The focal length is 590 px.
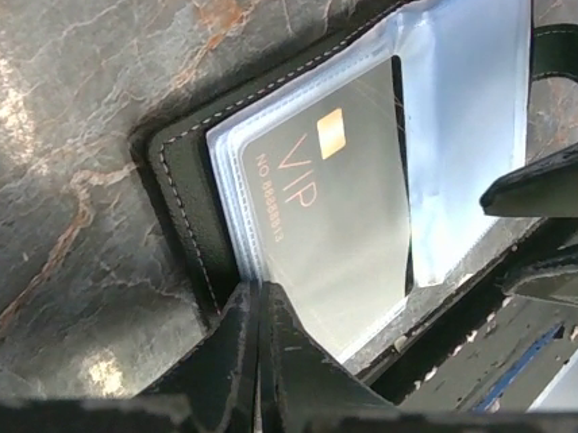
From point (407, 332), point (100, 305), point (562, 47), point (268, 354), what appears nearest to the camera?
point (268, 354)

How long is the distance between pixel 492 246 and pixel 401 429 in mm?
246

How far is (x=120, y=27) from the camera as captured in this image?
4.29 inches

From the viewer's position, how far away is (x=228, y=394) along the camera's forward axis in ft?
0.259

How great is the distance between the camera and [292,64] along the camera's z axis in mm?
139

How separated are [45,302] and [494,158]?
0.531 feet

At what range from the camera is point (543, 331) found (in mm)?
348

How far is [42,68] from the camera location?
0.101m

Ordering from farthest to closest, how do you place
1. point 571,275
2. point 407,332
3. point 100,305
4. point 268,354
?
point 407,332 > point 571,275 > point 100,305 > point 268,354

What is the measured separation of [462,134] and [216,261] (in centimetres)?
9.9

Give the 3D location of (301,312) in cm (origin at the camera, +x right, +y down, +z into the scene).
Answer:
(0.3, 2.7, 16.2)

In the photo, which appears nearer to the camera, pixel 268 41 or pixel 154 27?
pixel 154 27

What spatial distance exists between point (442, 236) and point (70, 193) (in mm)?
132

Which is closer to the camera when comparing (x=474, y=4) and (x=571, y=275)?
(x=571, y=275)

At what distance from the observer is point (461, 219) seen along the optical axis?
0.684ft

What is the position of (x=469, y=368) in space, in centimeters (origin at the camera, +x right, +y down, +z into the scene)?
(8.8, 7.5, 28.8)

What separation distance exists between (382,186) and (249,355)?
0.280 ft

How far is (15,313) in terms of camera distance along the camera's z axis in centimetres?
11.2

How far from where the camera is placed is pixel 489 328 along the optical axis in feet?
0.958

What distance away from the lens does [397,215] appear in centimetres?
17.9

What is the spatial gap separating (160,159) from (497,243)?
0.631 feet

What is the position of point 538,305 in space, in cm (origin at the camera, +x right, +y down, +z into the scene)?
(13.9, 5.0, 33.0)

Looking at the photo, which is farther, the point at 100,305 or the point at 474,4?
the point at 474,4
